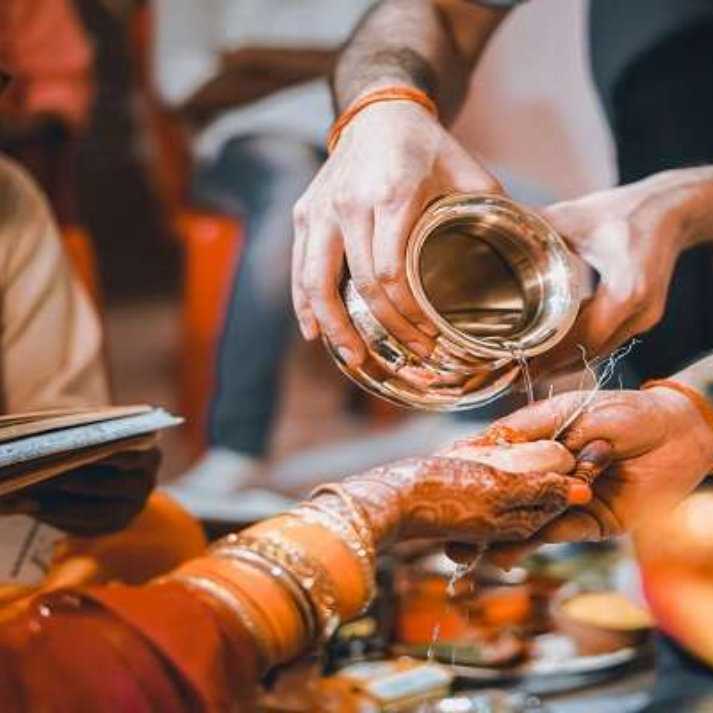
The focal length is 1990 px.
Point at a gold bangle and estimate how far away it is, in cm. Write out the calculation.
Location: (302, 576)
Edge pixels: (227, 535), (339, 619)
Span in pixels = √((339 − 227)² + (619 − 535)²) = 140 px
Real span ≈ 7.3 cm
Distance = focal length × real span ÷ span in pixels = 1990 × 7.3 ÷ 140 = 103.8 cm
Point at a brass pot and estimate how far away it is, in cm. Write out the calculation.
Location: (471, 305)
Edge pixels: (385, 398), (544, 221)
Span in pixels = √((544 − 385)² + (398 − 221)²) = 238 px
Real span ≈ 13.8 cm
Distance = focal length × real span ÷ span in pixels = 1990 × 13.8 ÷ 238 = 115.4 cm
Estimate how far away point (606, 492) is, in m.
1.198
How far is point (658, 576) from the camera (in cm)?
146.0
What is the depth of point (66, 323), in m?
1.454
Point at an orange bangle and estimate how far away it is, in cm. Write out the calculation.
Location: (375, 98)
Edge pixels: (327, 134), (423, 91)
Span in pixels = √((423 − 327)² + (134 − 91)²) = 105 px
Real span ≈ 6.4 cm
Distance = focal length × real span ÷ span in pixels = 1990 × 6.4 ÷ 105 = 121.3 cm
